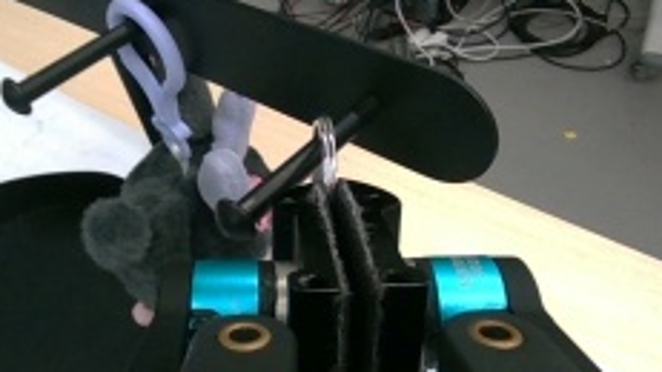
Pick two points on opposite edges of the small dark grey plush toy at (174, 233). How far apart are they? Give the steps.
Physical size ≈ 5.6 cm
Edge pixels: (130, 290), (248, 139)
Size in the image = √((248 - 130)² + (290 - 139)²) = 192 px
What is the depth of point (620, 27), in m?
1.410
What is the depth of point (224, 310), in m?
0.083
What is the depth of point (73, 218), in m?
0.362
